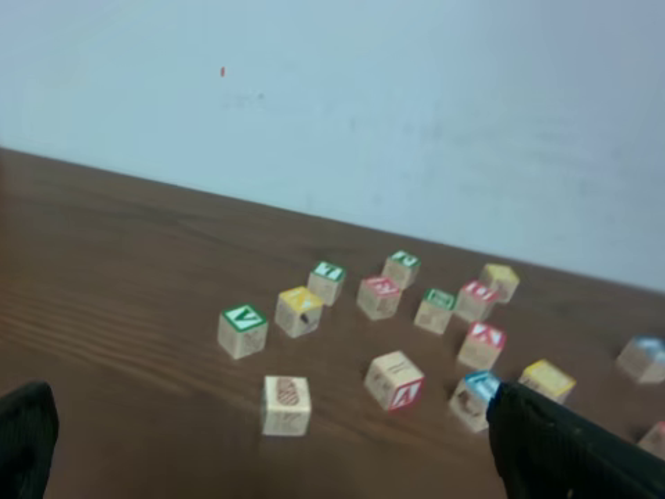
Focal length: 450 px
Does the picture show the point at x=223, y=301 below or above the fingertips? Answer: Above
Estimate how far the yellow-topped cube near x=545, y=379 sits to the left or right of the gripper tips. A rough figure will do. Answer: Right 9 inches
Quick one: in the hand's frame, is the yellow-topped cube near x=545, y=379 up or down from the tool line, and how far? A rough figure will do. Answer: Down 7 inches
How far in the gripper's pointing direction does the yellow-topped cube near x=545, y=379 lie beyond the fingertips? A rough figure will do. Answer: 8 inches
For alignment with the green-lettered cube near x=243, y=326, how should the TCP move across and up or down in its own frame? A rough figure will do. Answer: Left 1 inch; down 6 inches
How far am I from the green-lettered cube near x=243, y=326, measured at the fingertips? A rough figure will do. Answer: 11 inches
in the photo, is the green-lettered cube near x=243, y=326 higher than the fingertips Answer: Yes
